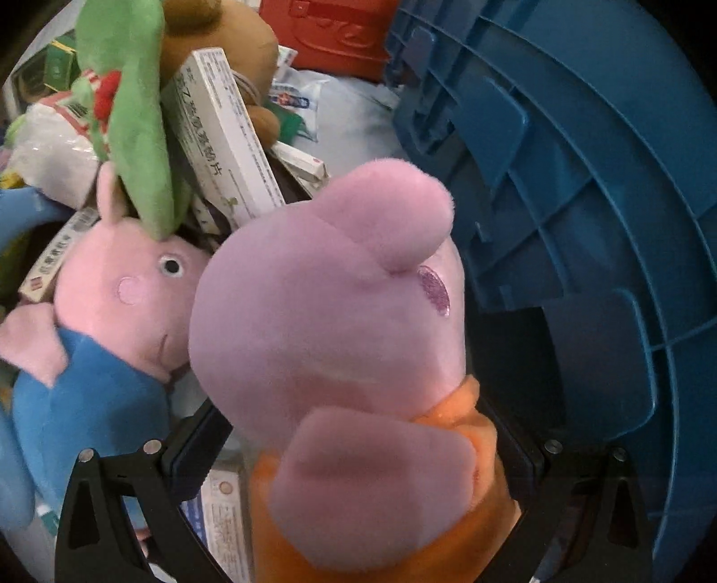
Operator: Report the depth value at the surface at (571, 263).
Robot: ~0.08 meters
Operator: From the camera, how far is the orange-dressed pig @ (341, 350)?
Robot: ~0.07 meters
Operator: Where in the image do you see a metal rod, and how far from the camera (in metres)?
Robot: I don't see any metal rod in this image.
